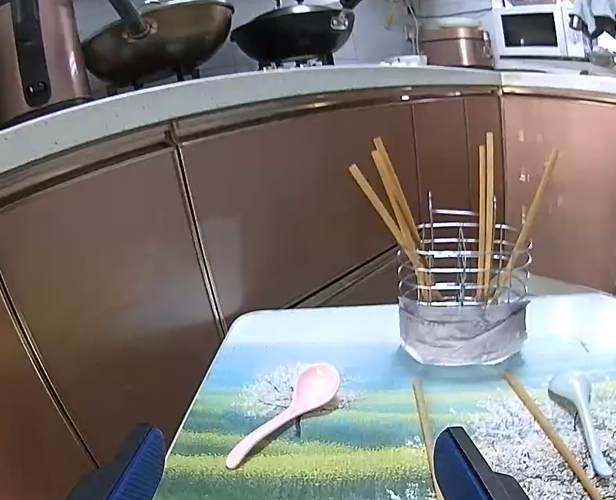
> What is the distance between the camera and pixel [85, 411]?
459 millimeters
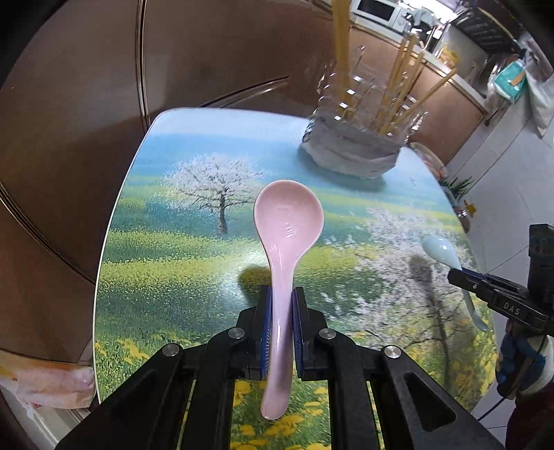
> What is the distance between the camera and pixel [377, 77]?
208 millimeters
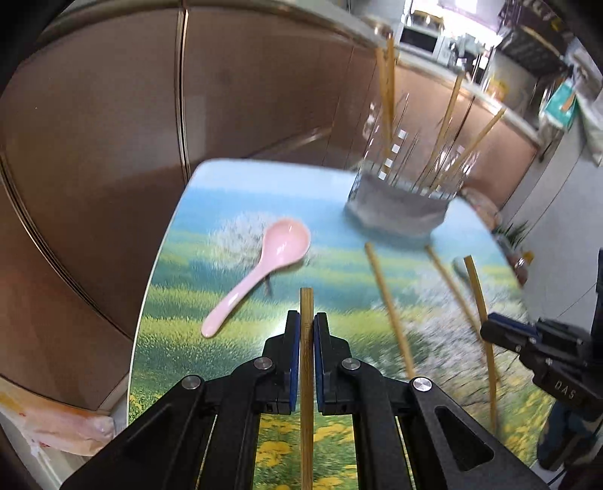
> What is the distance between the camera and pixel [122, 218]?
258 millimeters
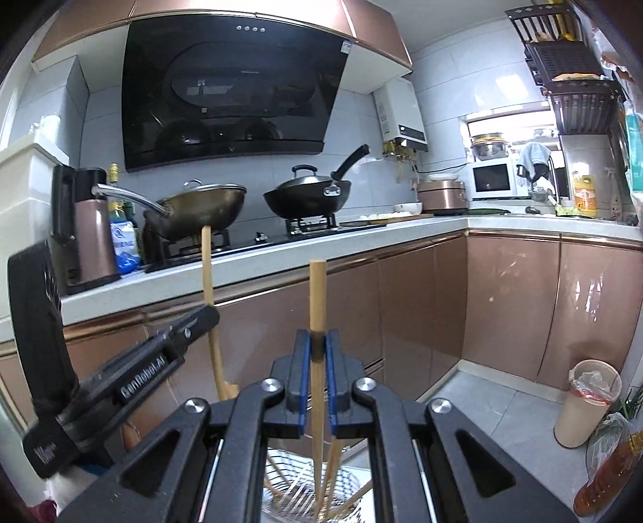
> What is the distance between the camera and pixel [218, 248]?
694 millimeters
